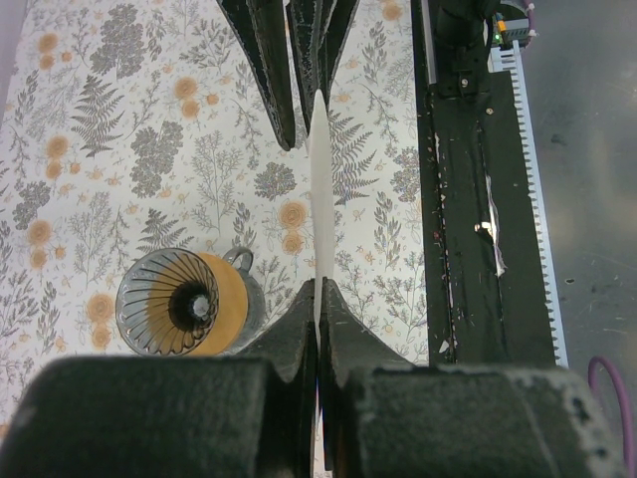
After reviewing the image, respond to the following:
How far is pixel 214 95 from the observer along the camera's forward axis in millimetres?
617

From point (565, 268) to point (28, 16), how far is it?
3.255ft

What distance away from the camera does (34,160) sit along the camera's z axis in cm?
64.5

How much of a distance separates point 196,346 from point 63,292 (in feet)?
1.141

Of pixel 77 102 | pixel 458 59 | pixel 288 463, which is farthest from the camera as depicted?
pixel 77 102

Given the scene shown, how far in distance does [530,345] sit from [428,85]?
1.242 feet

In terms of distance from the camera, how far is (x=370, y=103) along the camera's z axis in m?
0.571

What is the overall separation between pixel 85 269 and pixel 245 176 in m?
0.282

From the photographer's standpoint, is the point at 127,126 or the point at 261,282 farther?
the point at 127,126

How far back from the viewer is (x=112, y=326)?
0.559 m

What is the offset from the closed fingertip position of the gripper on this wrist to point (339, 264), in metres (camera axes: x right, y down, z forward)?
(0.023, 0.013, 0.377)

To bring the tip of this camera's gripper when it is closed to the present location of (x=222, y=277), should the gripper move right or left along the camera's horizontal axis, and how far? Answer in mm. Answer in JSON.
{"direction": "left", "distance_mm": 105}

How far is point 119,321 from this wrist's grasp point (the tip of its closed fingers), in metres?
0.316

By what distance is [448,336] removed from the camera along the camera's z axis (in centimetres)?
49.0

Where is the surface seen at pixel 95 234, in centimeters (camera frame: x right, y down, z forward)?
(-35.3, -0.9, 59.6)

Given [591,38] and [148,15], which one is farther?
[148,15]

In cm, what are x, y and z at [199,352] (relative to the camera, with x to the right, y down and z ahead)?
(-12.3, 11.0, 38.2)

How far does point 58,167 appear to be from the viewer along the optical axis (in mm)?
634

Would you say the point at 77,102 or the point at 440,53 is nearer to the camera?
the point at 440,53

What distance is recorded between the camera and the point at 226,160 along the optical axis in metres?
0.588

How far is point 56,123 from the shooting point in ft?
2.150

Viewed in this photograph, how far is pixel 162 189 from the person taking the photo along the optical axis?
595mm

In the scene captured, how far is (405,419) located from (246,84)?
2.133 feet

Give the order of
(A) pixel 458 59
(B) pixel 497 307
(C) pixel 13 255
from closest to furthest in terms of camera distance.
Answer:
1. (B) pixel 497 307
2. (A) pixel 458 59
3. (C) pixel 13 255

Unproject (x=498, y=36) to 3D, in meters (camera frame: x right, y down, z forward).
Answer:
(0.252, -0.296, 0.560)

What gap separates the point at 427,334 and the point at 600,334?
20.0 centimetres

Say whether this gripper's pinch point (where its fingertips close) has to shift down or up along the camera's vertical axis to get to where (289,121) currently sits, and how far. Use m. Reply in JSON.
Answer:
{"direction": "up", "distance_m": 0.070}
